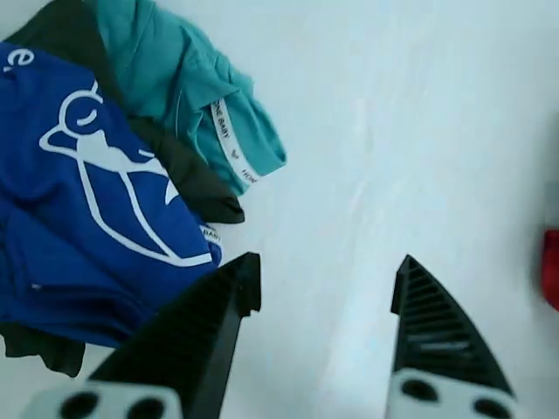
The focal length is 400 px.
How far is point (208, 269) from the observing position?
20.9cm

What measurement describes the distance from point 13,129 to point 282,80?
145mm

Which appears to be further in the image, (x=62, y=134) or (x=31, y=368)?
(x=31, y=368)

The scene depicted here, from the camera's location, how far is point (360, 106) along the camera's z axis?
0.776 ft

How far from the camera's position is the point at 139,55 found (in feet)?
0.728

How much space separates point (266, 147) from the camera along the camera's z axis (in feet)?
0.734

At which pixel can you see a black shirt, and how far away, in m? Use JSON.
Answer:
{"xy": [189, 180], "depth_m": 0.220}

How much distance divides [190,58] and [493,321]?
24.3 centimetres

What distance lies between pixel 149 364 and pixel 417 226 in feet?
0.649

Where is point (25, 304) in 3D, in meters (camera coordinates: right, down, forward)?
(-0.118, 0.048, 0.192)

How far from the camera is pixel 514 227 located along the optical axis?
0.241m

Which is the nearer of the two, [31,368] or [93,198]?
[93,198]

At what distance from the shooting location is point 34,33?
8.77 inches

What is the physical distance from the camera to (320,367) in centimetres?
26.4

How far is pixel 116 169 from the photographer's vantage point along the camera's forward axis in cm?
20.0

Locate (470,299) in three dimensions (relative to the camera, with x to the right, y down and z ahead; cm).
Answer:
(12.5, 6.0, 25.0)

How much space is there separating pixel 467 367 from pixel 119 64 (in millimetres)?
222
